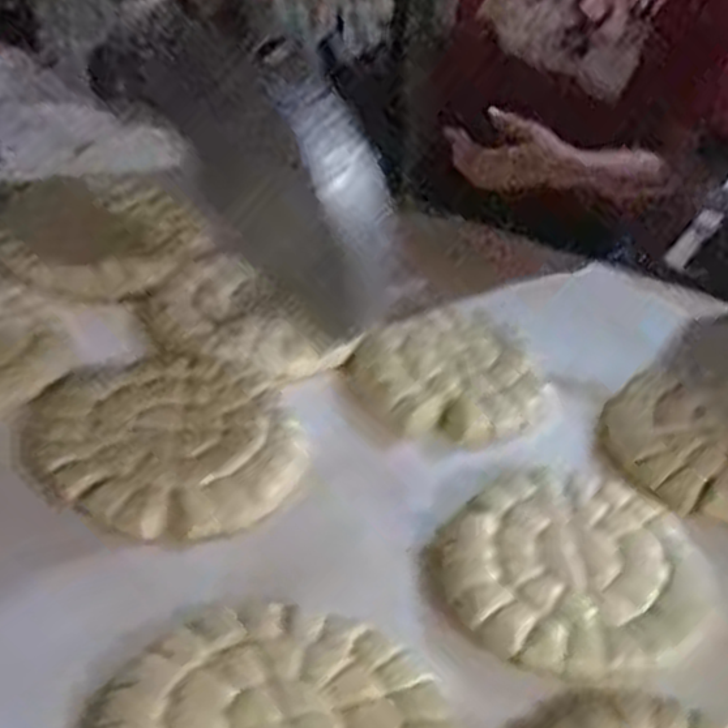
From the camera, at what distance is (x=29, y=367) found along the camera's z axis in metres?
1.150

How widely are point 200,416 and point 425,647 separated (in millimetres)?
368

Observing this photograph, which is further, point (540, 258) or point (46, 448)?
point (540, 258)

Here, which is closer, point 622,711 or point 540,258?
point 622,711

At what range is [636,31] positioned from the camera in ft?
4.279

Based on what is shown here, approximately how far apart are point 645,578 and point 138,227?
878 mm

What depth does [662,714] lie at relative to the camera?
0.795m

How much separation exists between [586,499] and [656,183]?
0.618 meters

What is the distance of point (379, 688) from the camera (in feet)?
2.694

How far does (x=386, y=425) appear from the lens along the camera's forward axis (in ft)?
3.590

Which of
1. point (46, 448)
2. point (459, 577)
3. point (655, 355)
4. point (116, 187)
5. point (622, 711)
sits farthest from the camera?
point (116, 187)

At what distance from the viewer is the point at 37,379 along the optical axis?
1.139 metres

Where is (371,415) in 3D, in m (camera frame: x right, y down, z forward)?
(0.009, 0.055, 1.107)

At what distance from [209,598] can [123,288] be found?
50.3 centimetres

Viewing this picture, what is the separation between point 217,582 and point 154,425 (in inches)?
8.54

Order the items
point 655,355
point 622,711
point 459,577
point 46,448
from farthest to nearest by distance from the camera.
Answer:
point 655,355 > point 46,448 > point 459,577 > point 622,711

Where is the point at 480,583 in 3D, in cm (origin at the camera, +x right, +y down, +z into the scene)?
(10.2, 19.4, 90.5)

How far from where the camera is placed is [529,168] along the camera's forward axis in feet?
4.218

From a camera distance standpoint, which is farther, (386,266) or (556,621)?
(386,266)

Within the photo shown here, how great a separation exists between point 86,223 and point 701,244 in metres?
1.293

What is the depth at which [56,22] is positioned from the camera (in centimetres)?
190.2

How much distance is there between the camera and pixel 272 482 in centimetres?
103.4

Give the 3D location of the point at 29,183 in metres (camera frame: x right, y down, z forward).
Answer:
(-0.386, -0.204, 1.362)
